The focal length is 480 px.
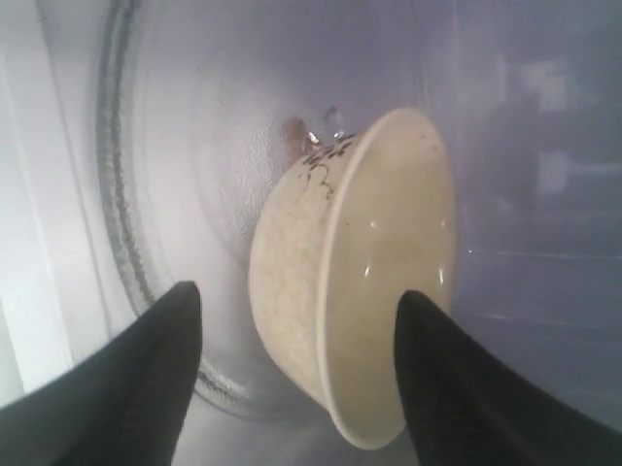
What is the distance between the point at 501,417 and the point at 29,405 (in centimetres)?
7.0

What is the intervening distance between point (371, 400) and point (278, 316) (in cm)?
5.5

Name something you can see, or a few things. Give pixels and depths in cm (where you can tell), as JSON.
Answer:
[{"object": "glass turntable", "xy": [164, 243]}, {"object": "cream bowl", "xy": [369, 291], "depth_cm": 21.8}]

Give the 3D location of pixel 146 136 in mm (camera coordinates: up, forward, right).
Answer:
(25, 159, -54)

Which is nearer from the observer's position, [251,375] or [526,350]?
[251,375]

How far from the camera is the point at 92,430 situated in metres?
0.064

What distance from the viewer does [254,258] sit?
0.170 meters

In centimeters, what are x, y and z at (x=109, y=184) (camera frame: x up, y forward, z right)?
(0.8, 14.5, -6.0)

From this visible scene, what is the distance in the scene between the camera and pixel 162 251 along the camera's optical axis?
16.1 cm

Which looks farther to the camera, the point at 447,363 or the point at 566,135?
the point at 566,135

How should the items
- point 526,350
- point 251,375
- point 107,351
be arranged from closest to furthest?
1. point 107,351
2. point 251,375
3. point 526,350

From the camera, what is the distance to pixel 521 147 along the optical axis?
33.7cm

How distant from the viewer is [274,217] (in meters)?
0.166

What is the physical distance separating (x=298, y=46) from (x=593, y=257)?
246 millimetres

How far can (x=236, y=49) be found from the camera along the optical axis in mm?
196

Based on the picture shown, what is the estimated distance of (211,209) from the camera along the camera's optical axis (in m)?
0.183

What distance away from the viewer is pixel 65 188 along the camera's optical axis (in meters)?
0.133

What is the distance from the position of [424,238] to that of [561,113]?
0.168 meters
